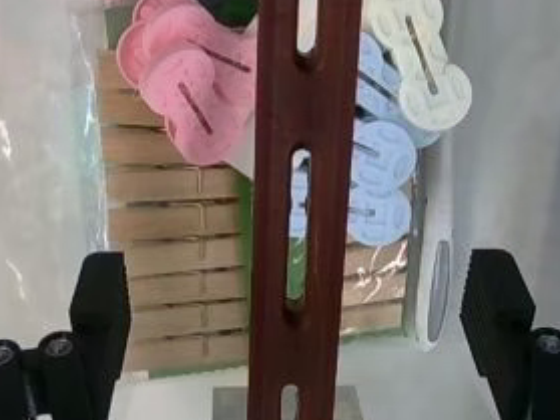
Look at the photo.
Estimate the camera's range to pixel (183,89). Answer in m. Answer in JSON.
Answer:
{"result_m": 0.269}
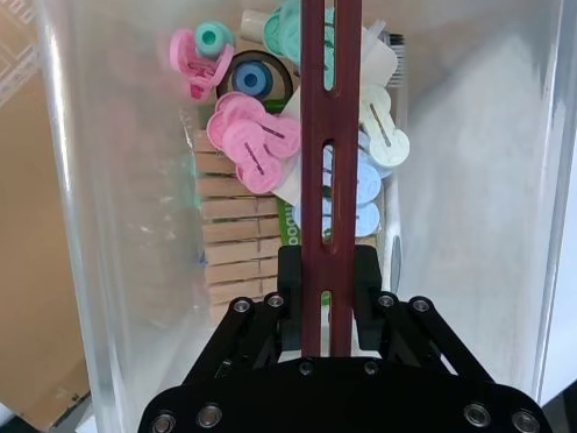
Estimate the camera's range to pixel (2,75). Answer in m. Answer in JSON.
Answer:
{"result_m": 0.354}
